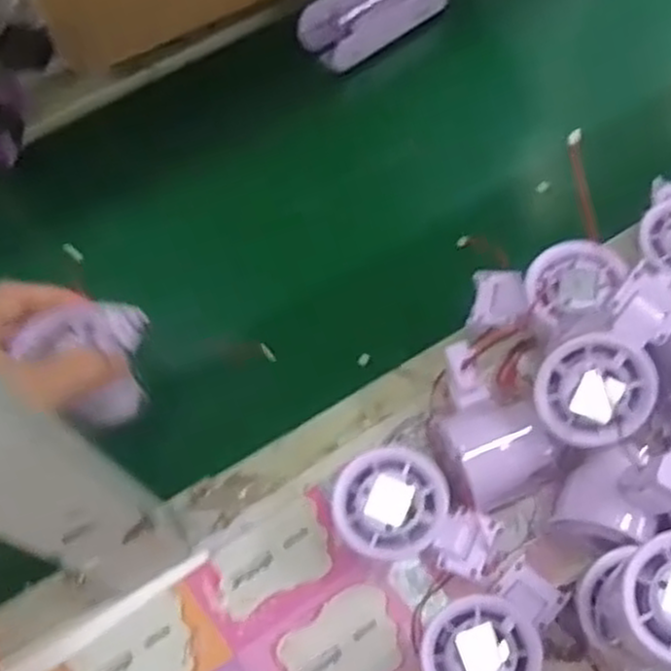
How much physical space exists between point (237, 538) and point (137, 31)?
1.142ft

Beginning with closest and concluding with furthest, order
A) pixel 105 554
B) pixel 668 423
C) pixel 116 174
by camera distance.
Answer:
pixel 105 554 < pixel 668 423 < pixel 116 174

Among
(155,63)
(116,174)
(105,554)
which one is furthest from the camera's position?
(116,174)

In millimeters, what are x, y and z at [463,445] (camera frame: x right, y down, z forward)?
(67, 58, 397)

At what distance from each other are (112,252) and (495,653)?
49.7cm

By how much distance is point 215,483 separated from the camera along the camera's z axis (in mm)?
467

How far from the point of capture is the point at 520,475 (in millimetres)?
411

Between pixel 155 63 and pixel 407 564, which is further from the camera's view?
pixel 155 63

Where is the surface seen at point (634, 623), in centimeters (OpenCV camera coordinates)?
(12.5, 12.0, 29.5)

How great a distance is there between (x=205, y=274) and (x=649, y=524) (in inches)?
18.99

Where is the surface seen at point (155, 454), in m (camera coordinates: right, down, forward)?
(-0.157, 0.110, 0.708)

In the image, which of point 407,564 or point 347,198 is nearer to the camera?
point 407,564

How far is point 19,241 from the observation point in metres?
0.68

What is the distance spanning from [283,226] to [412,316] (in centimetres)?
14.8

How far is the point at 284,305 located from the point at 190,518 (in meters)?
0.34

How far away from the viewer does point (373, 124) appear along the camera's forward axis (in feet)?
2.47

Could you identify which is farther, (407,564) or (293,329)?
(293,329)

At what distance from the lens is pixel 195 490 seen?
0.46m

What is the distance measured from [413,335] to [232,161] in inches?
8.86

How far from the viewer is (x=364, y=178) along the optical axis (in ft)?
2.50

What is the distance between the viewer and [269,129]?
2.443 ft

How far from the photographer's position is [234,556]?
0.43m

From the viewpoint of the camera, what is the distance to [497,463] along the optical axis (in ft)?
1.34
